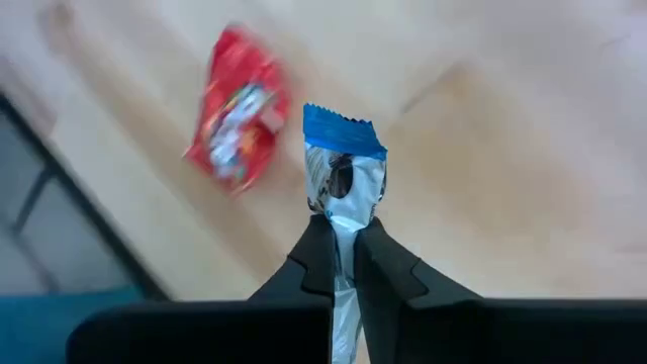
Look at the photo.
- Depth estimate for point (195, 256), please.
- ~216mm
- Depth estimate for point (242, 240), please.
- ~201mm
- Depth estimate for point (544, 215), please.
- ~141mm
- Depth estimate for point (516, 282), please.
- ~149mm
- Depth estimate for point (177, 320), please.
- ~35mm
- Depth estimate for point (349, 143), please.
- ~100mm
